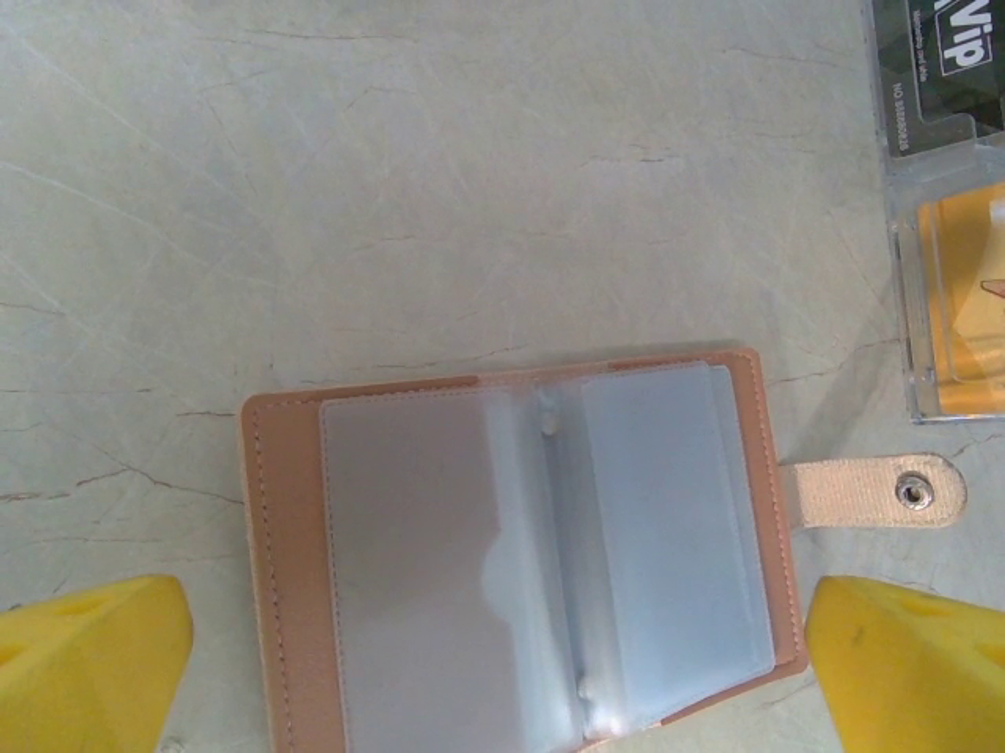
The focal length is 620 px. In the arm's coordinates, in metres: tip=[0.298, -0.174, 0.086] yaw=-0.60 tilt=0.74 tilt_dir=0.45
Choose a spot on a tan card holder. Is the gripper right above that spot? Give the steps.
Tan card holder: at (281, 549)
Spot straight below the gripper: (384, 561)
Error right in the image ~ -0.024 m
Error up in the image ~ 0.004 m
Image right, in the arm's axes = (cos(yaw), sin(yaw)) = (cos(-0.60), sin(-0.60)) = (0.825, -0.565)
Image up, in the arm's axes = (-sin(yaw), cos(yaw)) = (0.565, 0.825)
Move = error right * image right + error up * image up = -0.024 * (0.825, -0.565) + 0.004 * (0.565, 0.825) = (-0.018, 0.017) m
Target = tip + move = (0.298, -0.174) + (-0.018, 0.017) = (0.280, -0.157) m
Length of the move = sqrt((-0.018)**2 + 0.017**2) = 0.025 m
Lined up (within 0.02 m)? 0.025 >= 0.02, so no
